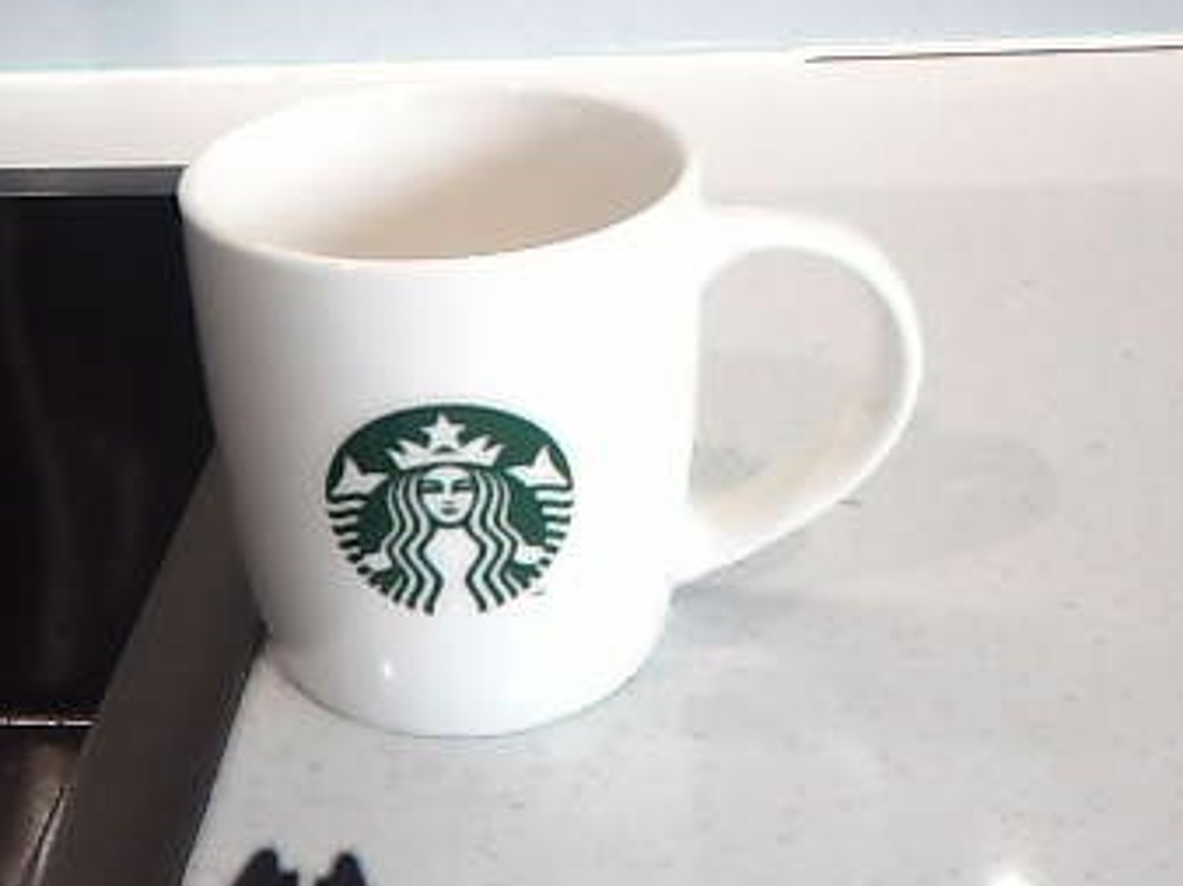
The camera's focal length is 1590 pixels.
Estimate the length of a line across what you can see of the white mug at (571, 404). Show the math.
Actual size: about 10.4 cm
Edge pixels: (519, 86), (619, 687)
Size in pixels = sqrt((619 - 519)^2 + (687 - 86)^2) = 609 px
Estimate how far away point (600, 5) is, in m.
0.585
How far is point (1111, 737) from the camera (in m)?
0.264
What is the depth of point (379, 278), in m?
0.211
